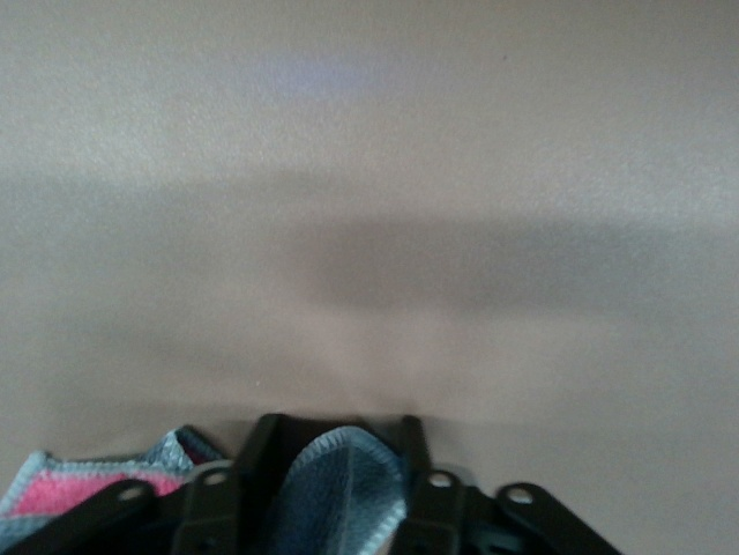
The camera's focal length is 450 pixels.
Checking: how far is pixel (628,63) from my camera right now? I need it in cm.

13.6 cm

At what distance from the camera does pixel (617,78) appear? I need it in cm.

13.7 cm

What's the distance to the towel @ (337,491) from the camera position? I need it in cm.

14.4 cm

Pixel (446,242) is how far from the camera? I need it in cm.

14.5 cm

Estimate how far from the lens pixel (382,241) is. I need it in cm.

14.5 cm

